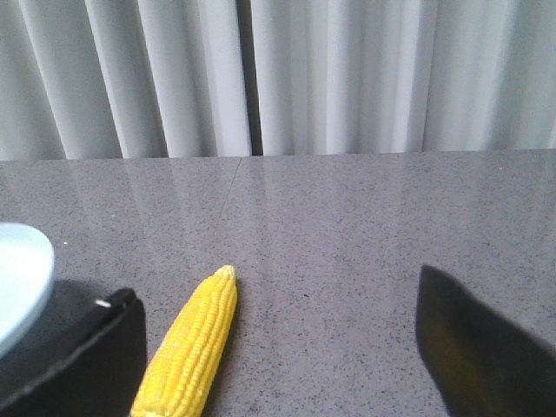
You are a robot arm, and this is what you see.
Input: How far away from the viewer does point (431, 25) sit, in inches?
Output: about 26.3 inches
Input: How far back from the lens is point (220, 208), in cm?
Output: about 62.0 centimeters
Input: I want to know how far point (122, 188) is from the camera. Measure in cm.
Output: about 69.4 centimeters
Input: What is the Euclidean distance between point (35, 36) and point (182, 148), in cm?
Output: about 29.1 centimeters
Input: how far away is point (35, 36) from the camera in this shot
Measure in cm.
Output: about 69.8 centimeters
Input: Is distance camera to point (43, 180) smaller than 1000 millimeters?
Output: yep
